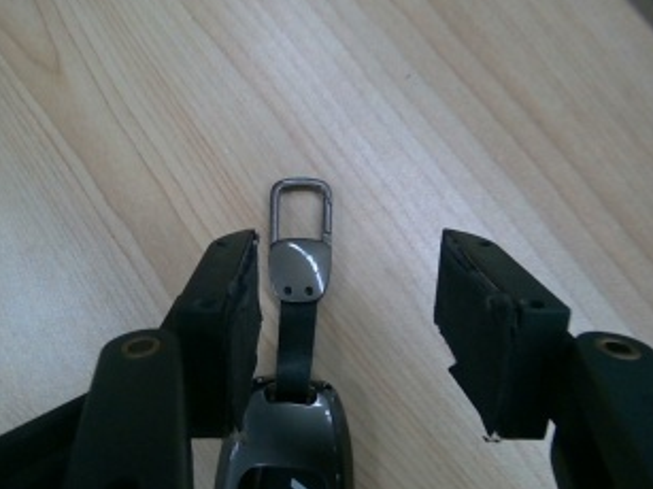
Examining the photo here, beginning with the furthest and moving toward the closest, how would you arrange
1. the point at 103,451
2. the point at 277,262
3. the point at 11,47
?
1. the point at 11,47
2. the point at 277,262
3. the point at 103,451

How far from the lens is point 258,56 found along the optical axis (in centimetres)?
17.1

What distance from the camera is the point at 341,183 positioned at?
0.538ft

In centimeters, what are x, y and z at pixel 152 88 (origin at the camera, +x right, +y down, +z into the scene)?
(-6.5, -5.8, 16.8)

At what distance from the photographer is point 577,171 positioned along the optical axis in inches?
6.53

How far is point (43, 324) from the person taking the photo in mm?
155

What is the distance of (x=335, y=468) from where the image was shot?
131 mm

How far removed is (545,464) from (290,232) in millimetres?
112

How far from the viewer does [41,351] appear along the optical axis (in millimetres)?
153

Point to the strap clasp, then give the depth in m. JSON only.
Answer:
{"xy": [300, 271], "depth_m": 0.149}

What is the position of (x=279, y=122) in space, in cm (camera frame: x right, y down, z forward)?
(-1.7, -4.4, 16.7)

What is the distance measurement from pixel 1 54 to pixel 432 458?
21.3 centimetres

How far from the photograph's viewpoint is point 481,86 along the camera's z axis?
0.17 metres

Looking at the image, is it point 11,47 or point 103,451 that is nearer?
point 103,451

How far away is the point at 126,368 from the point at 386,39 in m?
0.15

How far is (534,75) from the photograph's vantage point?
17.1 cm

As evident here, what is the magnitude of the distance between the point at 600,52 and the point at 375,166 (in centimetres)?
9.5

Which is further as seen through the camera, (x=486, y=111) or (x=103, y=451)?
(x=486, y=111)
